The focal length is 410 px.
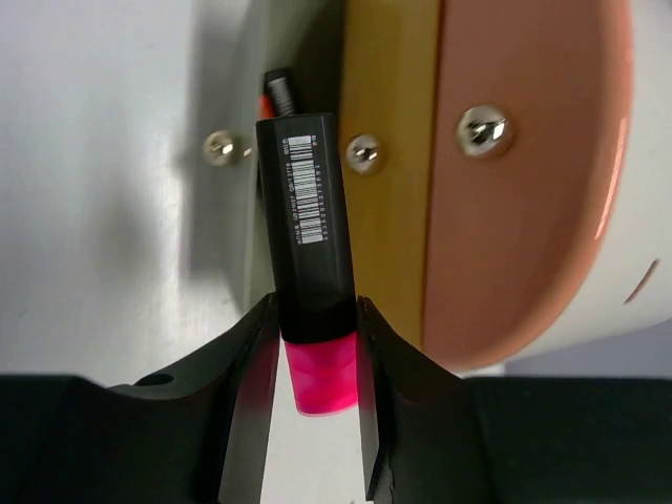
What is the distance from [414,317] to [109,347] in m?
0.218

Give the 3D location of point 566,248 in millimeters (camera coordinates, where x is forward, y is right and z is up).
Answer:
(141, 80, 3)

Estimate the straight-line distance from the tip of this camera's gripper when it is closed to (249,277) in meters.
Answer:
0.098

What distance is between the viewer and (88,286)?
278 mm

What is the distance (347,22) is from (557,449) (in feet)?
0.874

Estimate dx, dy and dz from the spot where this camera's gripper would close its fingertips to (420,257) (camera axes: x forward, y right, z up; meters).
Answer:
(0.046, 0.046, 0.017)

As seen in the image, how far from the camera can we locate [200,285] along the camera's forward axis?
31.7 centimetres

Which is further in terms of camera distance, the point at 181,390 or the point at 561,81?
the point at 561,81

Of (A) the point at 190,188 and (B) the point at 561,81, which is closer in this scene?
(B) the point at 561,81

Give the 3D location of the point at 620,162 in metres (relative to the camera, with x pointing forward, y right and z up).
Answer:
(0.129, 0.090, 0.031)

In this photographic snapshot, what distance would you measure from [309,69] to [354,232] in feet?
0.388

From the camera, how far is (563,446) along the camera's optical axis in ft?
0.101

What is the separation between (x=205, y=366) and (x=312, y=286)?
54 millimetres

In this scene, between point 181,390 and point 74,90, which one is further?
point 74,90

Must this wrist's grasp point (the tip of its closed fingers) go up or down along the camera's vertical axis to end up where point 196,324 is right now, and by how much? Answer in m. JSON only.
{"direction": "down", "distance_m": 0.035}

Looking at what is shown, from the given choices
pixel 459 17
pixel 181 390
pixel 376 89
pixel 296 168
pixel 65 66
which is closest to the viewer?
pixel 181 390

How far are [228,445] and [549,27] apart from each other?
0.163 meters

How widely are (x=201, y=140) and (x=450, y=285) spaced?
0.222 metres

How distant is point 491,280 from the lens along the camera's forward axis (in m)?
0.165

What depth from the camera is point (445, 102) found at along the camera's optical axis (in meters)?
0.180

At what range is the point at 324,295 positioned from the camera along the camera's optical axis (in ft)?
0.440

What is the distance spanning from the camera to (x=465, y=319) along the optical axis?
0.176m

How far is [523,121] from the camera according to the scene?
151mm

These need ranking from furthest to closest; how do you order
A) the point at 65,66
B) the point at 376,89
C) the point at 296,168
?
the point at 65,66 → the point at 376,89 → the point at 296,168

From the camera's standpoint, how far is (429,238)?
0.191 metres

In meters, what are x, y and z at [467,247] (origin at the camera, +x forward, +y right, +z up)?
(0.174, 0.056, 0.005)

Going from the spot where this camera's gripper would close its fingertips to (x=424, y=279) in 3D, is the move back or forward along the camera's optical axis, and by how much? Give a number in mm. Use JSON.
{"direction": "forward", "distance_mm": 46}
